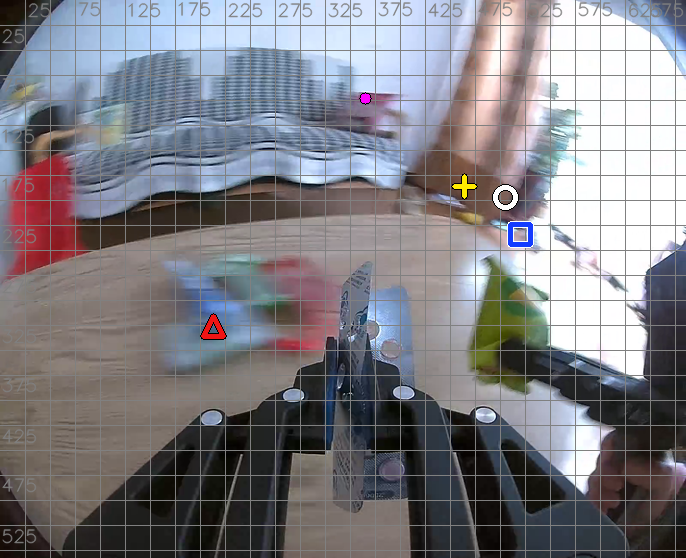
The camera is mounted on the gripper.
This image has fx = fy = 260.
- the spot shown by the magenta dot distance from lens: 116 cm
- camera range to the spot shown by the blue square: 207 cm
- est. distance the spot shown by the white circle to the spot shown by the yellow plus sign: 41 cm
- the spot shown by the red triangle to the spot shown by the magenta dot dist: 138 cm
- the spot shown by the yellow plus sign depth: 206 cm
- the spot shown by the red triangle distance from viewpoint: 24 cm
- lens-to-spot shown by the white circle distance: 177 cm
